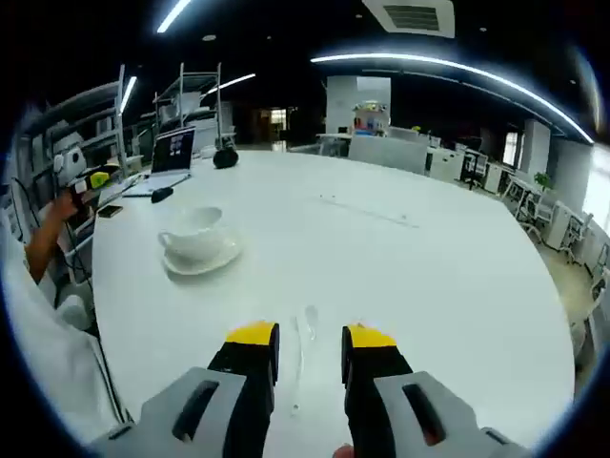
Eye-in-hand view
Find the real distance, not the image one, between the white cup at (195, 234) and the white counter at (457, 277). -> 0.42 meters
The laptop at (172, 157) is how far from the surface at (294, 324)? -> 1.01 meters
How much distance separates the camera from the surface at (464, 216)? -> 0.47 meters
distance camera the white cup at (195, 234) -> 0.25 meters
